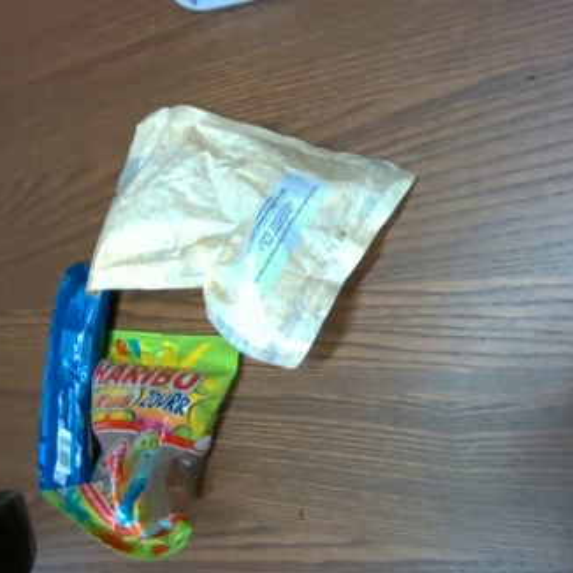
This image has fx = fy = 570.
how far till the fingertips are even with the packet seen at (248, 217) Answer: 283 mm or so.
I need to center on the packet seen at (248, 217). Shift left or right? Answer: Left, no doubt.
